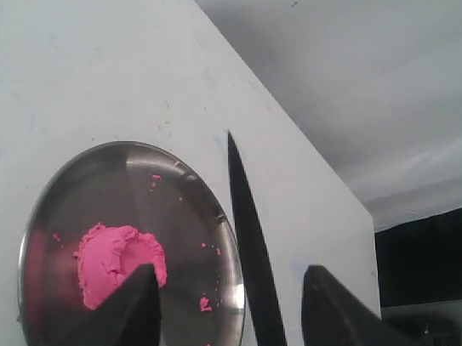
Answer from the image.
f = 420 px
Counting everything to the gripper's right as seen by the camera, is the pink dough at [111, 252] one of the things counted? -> No.
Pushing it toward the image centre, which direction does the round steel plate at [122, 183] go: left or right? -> Right.
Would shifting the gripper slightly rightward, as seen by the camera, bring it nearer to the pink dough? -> No.
